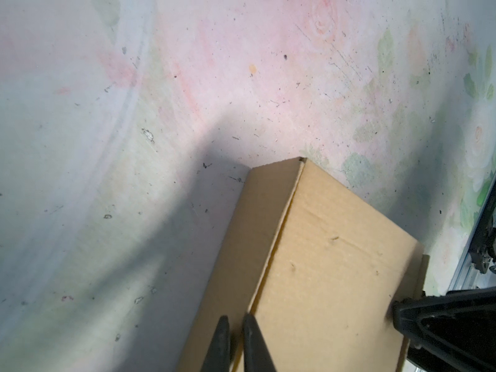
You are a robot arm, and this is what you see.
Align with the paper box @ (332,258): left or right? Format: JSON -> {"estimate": "right"}
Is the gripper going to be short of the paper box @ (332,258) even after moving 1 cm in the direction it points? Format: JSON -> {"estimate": true}
